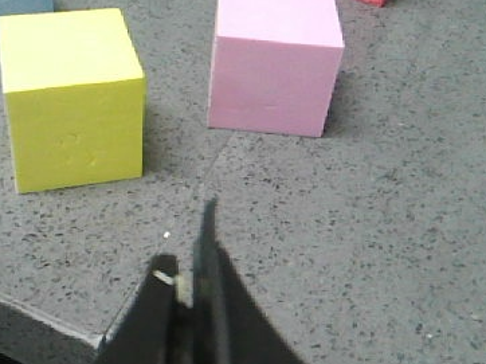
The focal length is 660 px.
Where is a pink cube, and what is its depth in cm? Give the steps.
Position in the image: (279, 39)
Edges: (214, 51), (338, 63)
Apparent size = √((338 − 214)² + (63 − 51)²) = 125 px
Real size ≈ 6.1 cm
Depth = focal length × real size / apparent size = 660 × 6.1 / 125 = 32.2 cm
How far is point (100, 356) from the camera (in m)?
0.08
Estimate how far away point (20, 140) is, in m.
0.29
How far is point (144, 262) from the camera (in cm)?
28.8
